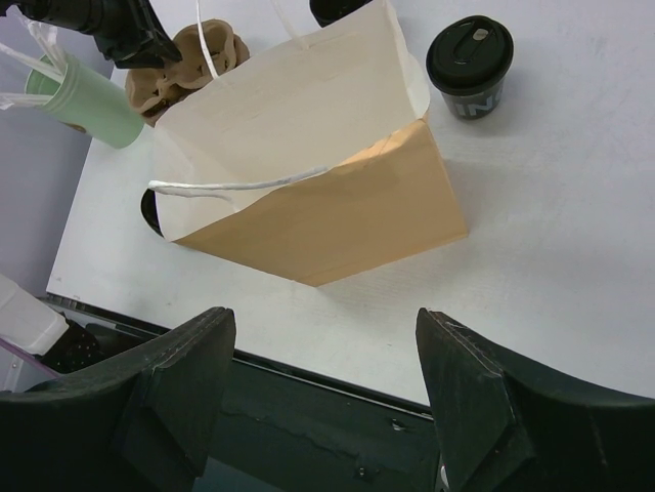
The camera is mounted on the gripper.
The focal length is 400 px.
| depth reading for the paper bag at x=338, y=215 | 32.5 cm. |
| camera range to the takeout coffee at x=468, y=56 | 41.7 cm. |
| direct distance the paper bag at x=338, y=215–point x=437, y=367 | 21.2 cm. |
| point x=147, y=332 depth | 65.2 cm. |
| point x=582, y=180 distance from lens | 44.3 cm. |
